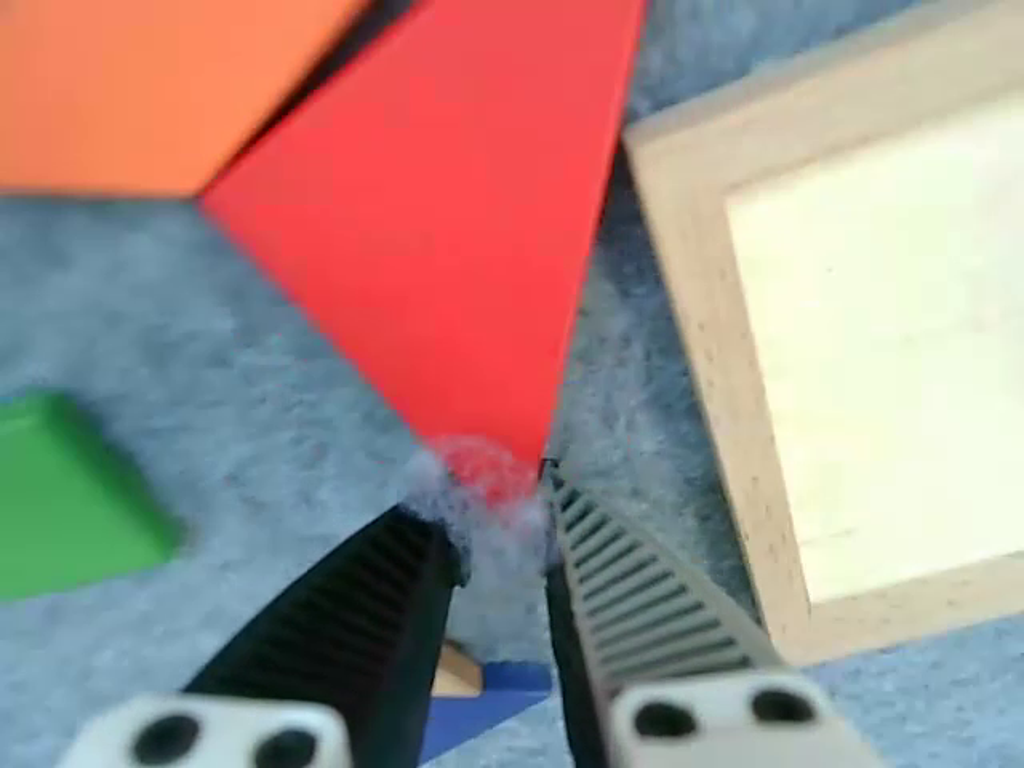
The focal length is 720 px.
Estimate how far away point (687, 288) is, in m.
0.098
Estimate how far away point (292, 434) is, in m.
0.120
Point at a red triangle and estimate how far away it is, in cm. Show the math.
Location: (431, 226)
Opposite edges: (236, 159), (593, 242)
Apparent span = sqrt((593 - 236)^2 + (242 - 159)^2) = 367 px
Real span ≈ 4.4 cm
Depth = focal length * real span / apparent span = 720 * 4.4 / 367 = 8.6 cm
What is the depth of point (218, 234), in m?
0.098
